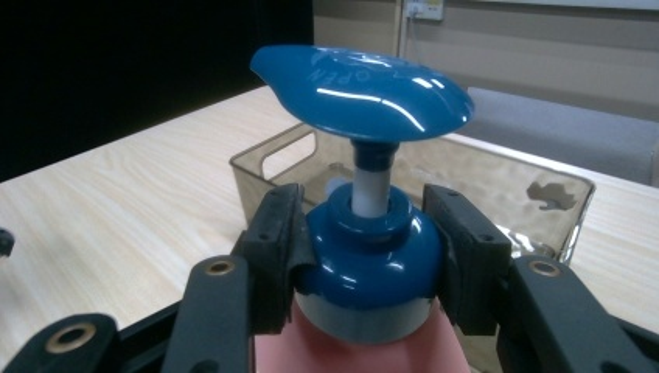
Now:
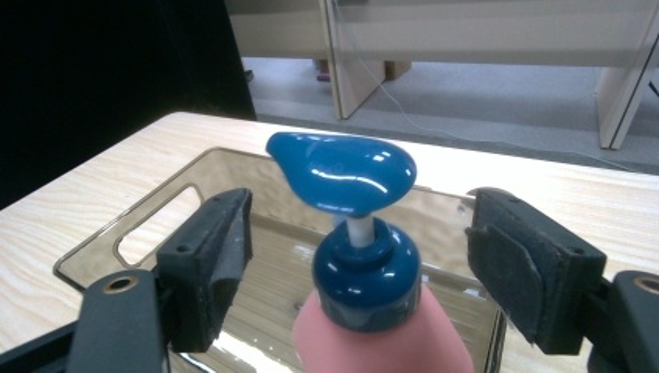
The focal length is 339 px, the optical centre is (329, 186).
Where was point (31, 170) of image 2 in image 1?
[124, 116]
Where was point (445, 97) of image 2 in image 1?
[496, 127]
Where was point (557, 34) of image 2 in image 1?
[625, 84]
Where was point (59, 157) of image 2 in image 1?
[147, 110]
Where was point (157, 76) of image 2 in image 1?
[238, 57]
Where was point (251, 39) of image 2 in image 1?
[322, 40]
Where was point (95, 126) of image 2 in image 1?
[180, 90]
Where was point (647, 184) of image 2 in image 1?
out of view
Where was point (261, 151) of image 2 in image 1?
hidden
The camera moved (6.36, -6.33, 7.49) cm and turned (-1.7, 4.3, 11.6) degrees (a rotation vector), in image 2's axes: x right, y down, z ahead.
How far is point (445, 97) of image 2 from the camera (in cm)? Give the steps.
Match in image 1: (496, 127)
Lens distortion: small
Corrected for the turn = (496, 127) rotated by (1.7, -4.3, -11.6) degrees = (451, 90)
Shift in y = 90 - 97 = -7 px, too small to triangulate
Depth by eye: about 183.2 cm
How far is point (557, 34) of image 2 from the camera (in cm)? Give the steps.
Match in image 1: (625, 84)
Lens distortion: small
Corrected for the turn = (625, 84) rotated by (1.7, -4.3, -11.6) degrees = (560, 27)
Shift in y = 27 - 34 = -7 px, too small to triangulate
Depth by eye: about 115.3 cm
